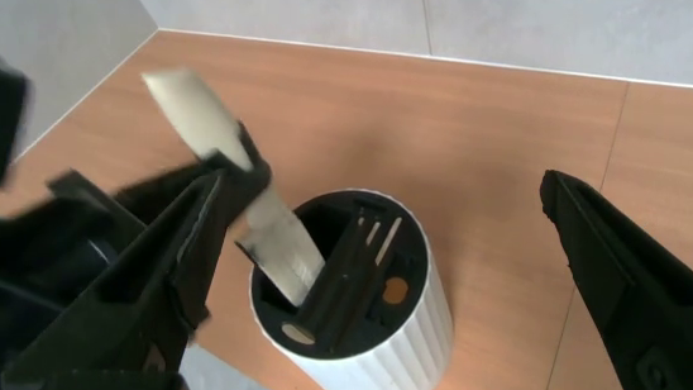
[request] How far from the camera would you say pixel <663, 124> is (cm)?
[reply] Approximately 54 centimetres
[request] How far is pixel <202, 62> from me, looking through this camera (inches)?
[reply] Approximately 38 inches
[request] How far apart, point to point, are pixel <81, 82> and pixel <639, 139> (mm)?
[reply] Approximately 1150 millimetres
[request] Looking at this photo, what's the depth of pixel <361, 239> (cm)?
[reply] Approximately 33 centimetres
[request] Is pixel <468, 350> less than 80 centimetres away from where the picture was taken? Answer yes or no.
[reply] Yes
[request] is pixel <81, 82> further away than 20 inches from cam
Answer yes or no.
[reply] Yes
